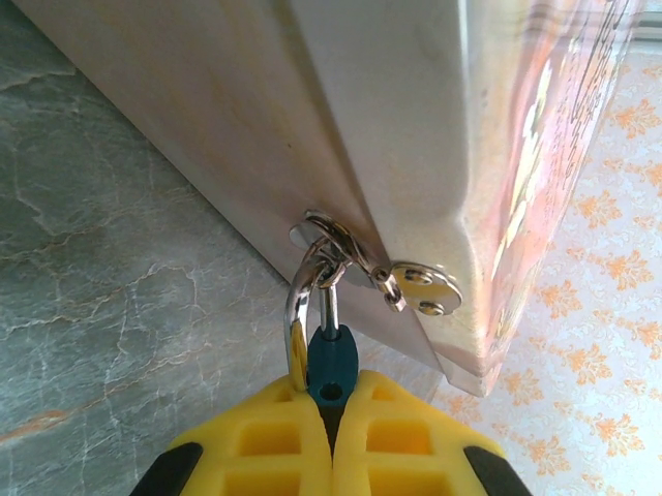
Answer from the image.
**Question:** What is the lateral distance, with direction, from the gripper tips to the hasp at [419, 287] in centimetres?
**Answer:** 1.6 cm right.

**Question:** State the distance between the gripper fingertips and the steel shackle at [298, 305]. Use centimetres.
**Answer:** 2.7 cm.

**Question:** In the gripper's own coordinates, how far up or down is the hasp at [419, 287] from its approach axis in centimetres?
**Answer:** 3.3 cm up.

